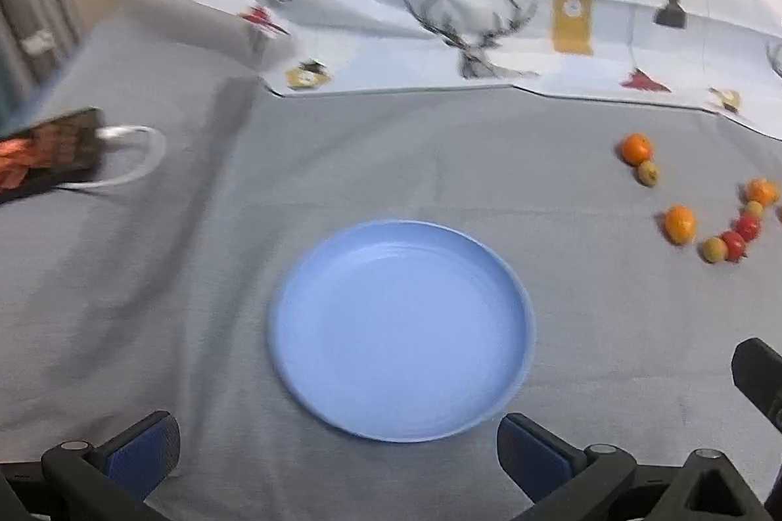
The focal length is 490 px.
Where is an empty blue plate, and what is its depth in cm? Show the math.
Position in the image: (402, 333)
Edges: (267, 332), (534, 332)
Span in pixels = 534 - 267 = 267 px
Real span: about 19.8 cm
Depth = focal length * real span / span in pixels = 490 * 19.8 / 267 = 36.3 cm
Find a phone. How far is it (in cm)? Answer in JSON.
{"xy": [16, 165], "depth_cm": 28.3}
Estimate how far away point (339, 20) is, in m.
0.602
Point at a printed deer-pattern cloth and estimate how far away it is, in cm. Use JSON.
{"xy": [485, 31], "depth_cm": 59.9}
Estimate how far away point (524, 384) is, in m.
0.342
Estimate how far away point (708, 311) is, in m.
0.354
